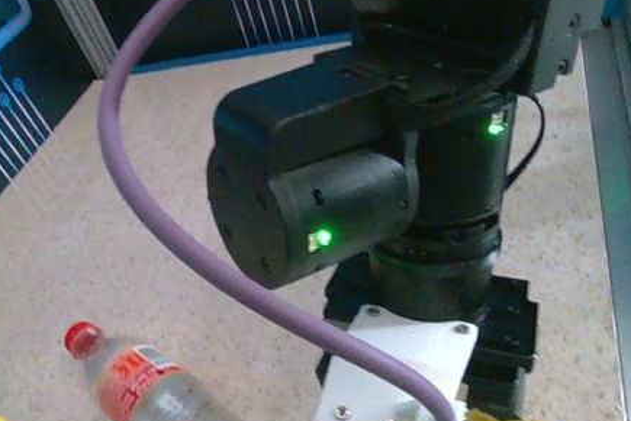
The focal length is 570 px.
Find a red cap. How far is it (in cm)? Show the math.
Location: (81, 338)
Endpoints: (69, 351), (95, 325)
Span in pixels = √((95 - 69)² + (351 - 325)²) = 37 px
Physical span ≈ 2.9 cm
Distance from the camera = focal length × physical span / span in pixels = 570 × 2.9 / 37 = 44.7 cm
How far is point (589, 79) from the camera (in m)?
0.559
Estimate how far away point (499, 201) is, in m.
0.231
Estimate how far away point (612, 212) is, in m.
0.437
